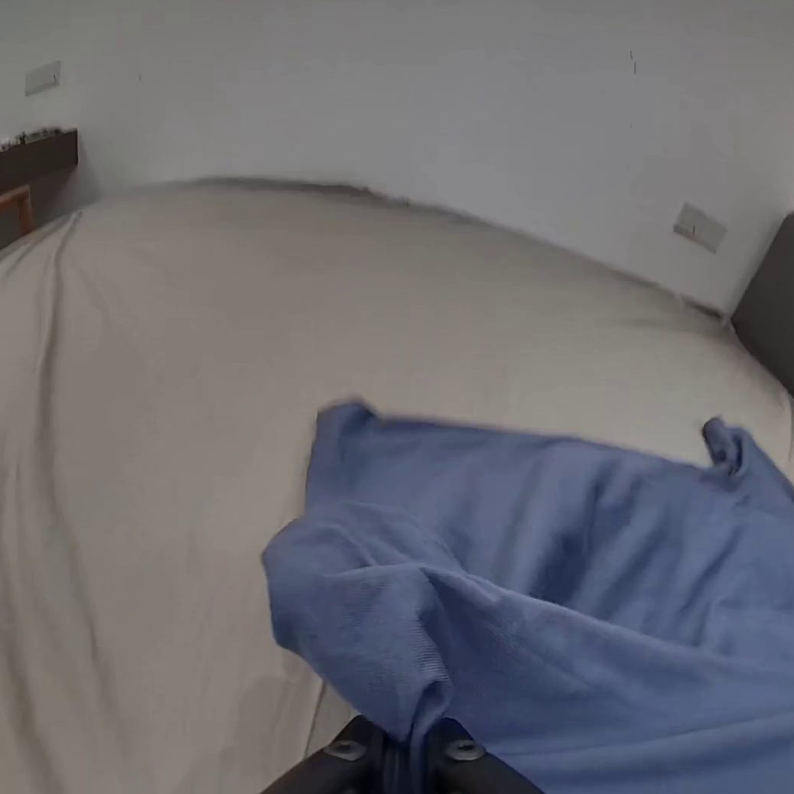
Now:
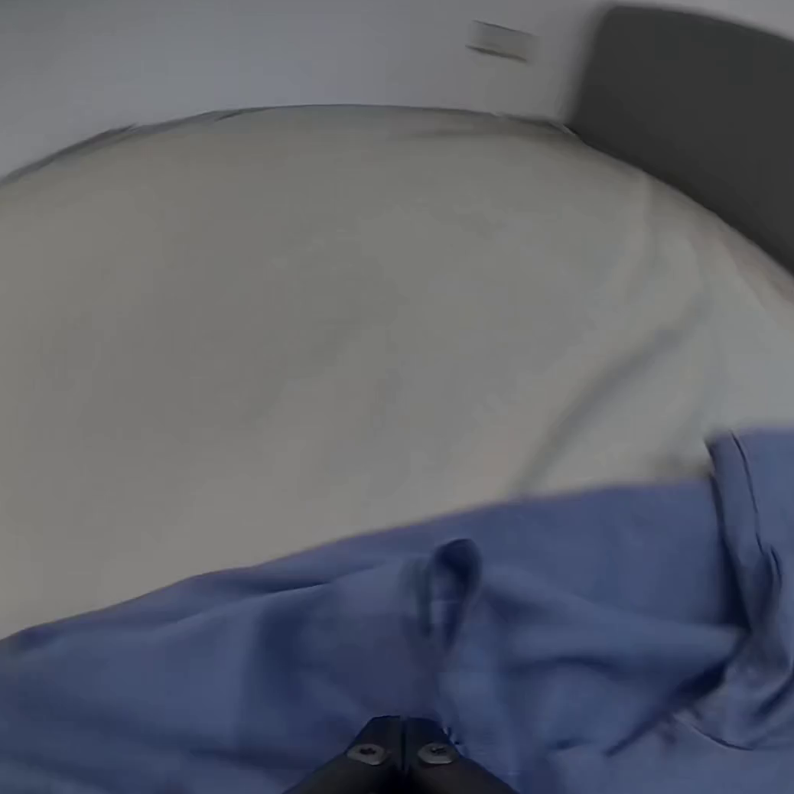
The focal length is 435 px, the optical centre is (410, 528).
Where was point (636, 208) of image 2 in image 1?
[781, 466]
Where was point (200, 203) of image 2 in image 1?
[507, 379]
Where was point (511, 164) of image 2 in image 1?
[704, 402]
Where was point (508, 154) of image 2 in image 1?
[700, 385]
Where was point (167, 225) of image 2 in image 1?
[488, 394]
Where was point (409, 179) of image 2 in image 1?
[645, 412]
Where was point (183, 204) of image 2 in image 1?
[492, 371]
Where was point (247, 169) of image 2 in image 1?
[529, 346]
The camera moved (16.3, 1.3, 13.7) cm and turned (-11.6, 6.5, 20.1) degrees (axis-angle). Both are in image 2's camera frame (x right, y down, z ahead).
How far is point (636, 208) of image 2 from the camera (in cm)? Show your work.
In image 1: (781, 466)
Lens distortion: too large to triangulate
Estimated depth ≈ 42.3 cm
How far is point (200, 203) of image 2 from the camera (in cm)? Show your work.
In image 1: (507, 379)
Lens distortion: too large to triangulate
Estimated depth ≈ 28.5 cm
